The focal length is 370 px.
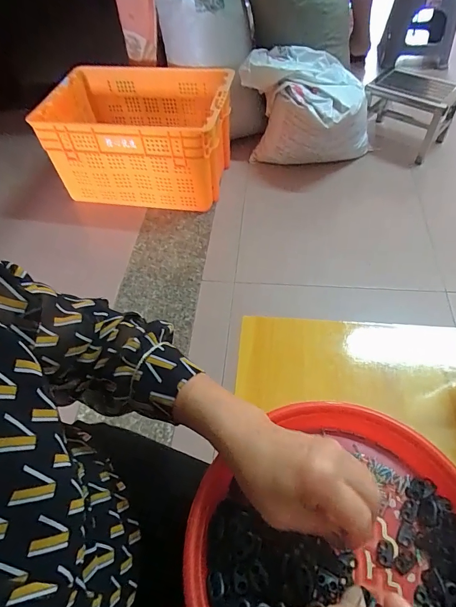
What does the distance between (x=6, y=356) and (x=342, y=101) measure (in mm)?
1321

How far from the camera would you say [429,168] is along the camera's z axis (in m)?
1.577

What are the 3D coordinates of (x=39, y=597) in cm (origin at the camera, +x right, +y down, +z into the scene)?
(-11.2, 17.6, 22.3)

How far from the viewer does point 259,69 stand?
1.269m

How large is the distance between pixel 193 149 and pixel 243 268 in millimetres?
544

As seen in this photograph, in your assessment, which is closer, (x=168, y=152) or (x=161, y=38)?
(x=168, y=152)

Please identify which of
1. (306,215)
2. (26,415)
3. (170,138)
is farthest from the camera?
(306,215)

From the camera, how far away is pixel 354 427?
35.7 centimetres

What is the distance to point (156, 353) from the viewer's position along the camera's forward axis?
34.2 cm

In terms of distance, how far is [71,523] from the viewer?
0.250 m

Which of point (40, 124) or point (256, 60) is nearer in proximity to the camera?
point (40, 124)

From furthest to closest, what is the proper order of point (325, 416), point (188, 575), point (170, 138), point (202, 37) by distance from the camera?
1. point (202, 37)
2. point (170, 138)
3. point (325, 416)
4. point (188, 575)

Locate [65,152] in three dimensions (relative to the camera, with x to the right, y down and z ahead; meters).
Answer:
(-0.531, -0.493, 1.218)

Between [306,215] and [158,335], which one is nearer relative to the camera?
[158,335]

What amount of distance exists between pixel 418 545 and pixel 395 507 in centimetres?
3.0

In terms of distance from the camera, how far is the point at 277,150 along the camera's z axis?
1.440m

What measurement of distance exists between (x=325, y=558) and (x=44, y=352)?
28.0cm

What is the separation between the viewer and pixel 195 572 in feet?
0.950

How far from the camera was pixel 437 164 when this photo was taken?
1.569 meters

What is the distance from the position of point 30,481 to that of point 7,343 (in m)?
0.089

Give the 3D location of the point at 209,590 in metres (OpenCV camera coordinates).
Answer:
(-0.014, 0.219, 0.285)

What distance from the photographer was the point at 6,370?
0.792 feet

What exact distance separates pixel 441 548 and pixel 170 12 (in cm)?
150.0
